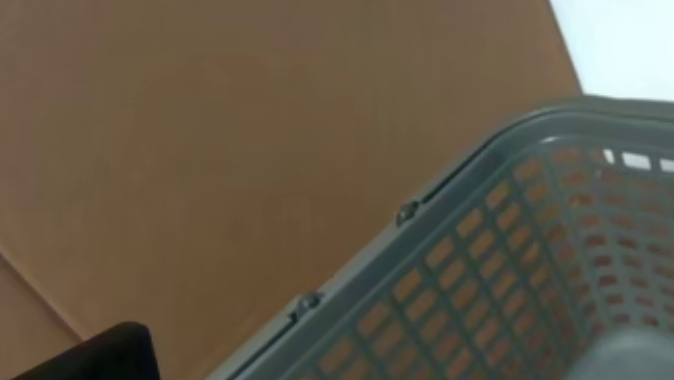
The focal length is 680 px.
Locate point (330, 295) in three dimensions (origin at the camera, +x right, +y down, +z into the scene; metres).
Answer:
(-0.002, 0.073, 0.490)

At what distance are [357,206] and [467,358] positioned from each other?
18.4 centimetres

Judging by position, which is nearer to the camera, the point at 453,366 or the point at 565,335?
the point at 453,366

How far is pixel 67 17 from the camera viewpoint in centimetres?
50.4

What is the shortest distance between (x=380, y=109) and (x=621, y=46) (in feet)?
1.046

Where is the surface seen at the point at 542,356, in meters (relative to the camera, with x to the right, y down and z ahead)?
(0.183, 0.148, 0.593)

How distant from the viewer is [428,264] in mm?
522

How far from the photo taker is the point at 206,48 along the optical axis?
1.838 ft

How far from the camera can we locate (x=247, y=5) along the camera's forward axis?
57.3 centimetres

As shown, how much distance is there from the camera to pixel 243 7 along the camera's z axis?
0.571 m

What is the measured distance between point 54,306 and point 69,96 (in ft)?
0.486

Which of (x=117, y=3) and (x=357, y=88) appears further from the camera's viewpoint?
(x=357, y=88)

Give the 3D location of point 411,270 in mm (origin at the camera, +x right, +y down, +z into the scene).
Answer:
(58, 61, 515)

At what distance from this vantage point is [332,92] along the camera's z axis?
0.629 m

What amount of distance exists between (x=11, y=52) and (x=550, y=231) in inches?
16.86

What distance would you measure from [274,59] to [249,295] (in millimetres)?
204

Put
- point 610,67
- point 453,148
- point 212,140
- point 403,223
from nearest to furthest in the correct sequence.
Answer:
1. point 403,223
2. point 212,140
3. point 453,148
4. point 610,67

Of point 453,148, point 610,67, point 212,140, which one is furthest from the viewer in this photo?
point 610,67

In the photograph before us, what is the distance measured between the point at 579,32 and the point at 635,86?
96 mm

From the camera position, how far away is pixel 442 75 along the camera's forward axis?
698mm

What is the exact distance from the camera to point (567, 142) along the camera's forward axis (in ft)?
1.745

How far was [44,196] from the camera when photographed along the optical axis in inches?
20.28

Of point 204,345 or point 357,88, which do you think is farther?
point 357,88
